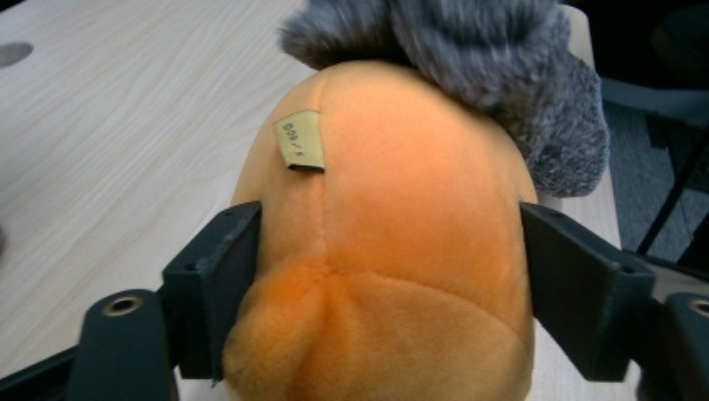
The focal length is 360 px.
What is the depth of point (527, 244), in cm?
9.0
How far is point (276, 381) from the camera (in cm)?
6.9
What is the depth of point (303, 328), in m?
0.07
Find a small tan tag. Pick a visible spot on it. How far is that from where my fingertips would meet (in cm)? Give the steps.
Where the fingertips would meet: pixel (385, 224), depth ≈ 11.4 cm
Small tan tag: pixel (303, 141), depth ≈ 8.3 cm
Forward = object depth - fingertip depth = 8.3 - 11.4 = -3.1 cm
Right of the fingertips ≈ -2.1 cm
Down from the fingertips ≈ -2.1 cm
Distance = √(forward² + right² + down²) = √((-3.1)² + (-2.1)² + (-2.1)²) = 4.3 cm
